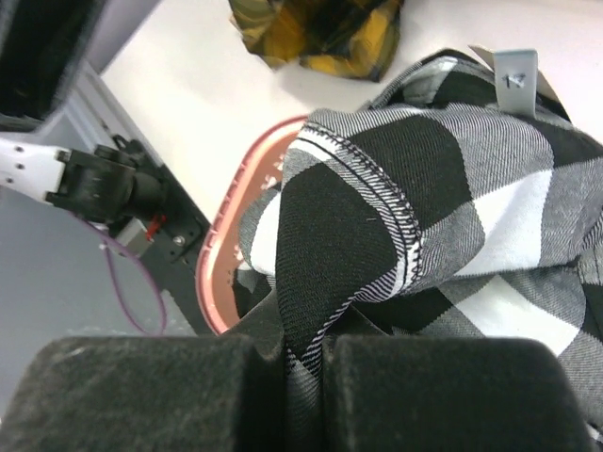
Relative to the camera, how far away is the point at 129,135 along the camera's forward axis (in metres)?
0.572

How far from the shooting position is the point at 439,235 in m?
0.097

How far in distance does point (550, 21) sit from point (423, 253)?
445 millimetres

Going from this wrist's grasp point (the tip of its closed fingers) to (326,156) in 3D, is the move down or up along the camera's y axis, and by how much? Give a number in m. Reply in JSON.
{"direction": "up", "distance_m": 0.036}

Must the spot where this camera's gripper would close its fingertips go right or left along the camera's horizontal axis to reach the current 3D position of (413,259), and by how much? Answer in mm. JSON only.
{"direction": "right", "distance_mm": 28}

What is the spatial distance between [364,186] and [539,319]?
2.88 inches

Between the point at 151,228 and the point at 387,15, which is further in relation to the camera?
the point at 151,228

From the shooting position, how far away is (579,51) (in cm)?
38.3

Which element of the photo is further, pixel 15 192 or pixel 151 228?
pixel 15 192

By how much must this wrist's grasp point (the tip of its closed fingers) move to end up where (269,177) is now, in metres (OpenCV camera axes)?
(-0.031, -0.061, 0.166)

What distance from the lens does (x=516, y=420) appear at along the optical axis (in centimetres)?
3.0

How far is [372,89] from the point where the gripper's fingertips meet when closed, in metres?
0.365

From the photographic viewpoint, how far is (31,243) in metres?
0.625

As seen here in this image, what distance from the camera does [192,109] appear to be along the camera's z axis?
54.3 cm

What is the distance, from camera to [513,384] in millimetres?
32

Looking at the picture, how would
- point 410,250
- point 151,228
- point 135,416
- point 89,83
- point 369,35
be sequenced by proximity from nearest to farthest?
point 135,416 → point 410,250 → point 369,35 → point 151,228 → point 89,83

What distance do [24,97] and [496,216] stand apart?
0.523 ft

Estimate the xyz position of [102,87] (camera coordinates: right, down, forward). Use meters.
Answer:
(-0.338, -0.237, 0.602)

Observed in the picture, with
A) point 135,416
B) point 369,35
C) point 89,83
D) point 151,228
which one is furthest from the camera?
point 89,83

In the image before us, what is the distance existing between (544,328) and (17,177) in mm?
472

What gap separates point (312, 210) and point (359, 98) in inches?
15.71

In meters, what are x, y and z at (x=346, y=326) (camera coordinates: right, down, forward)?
(0.009, 0.022, 0.084)

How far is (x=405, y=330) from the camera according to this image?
0.382 ft

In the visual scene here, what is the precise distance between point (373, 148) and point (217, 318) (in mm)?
240

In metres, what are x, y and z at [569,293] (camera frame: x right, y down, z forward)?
(0.083, 0.020, 0.116)

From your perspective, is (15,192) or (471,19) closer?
(471,19)

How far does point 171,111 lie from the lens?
1.828ft
